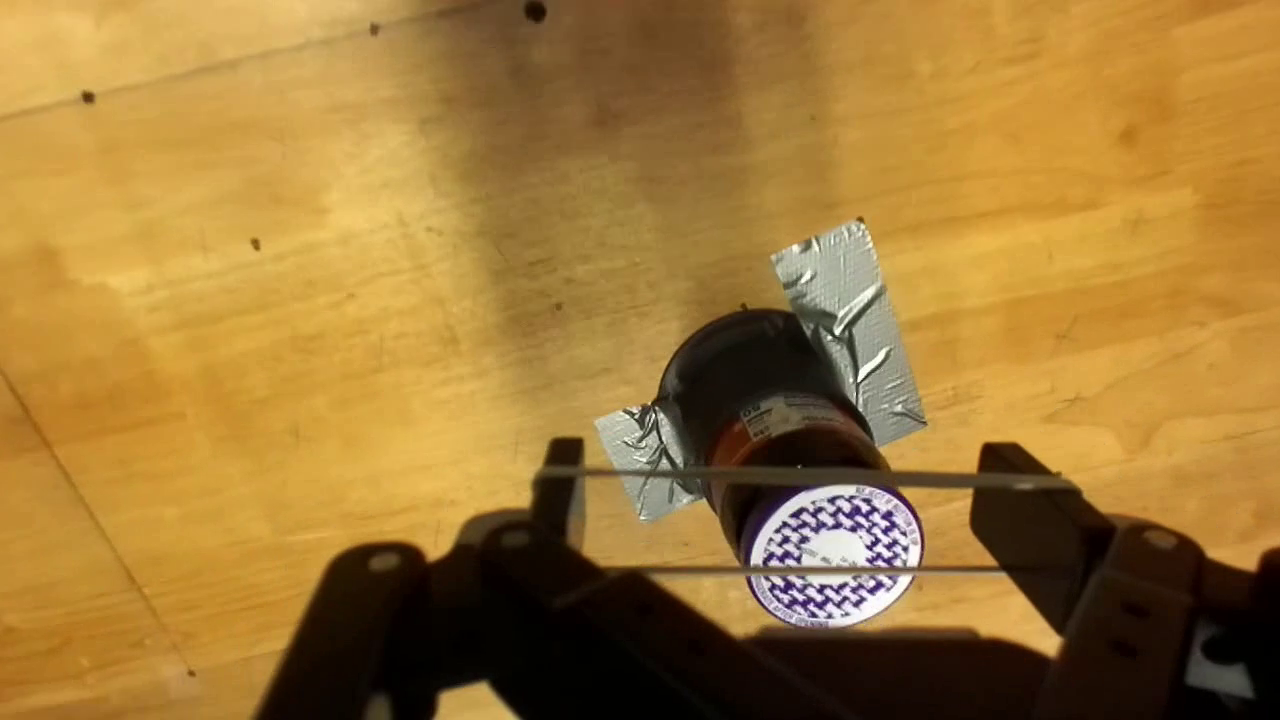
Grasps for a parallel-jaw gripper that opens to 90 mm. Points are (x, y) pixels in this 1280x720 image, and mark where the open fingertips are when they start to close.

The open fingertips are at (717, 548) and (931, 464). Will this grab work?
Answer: Yes

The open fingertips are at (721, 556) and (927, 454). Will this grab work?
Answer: Yes

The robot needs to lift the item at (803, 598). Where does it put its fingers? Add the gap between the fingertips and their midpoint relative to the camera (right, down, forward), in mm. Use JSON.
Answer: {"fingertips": [[719, 559], [904, 434]], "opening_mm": 88, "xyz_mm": [65, 53, 288]}

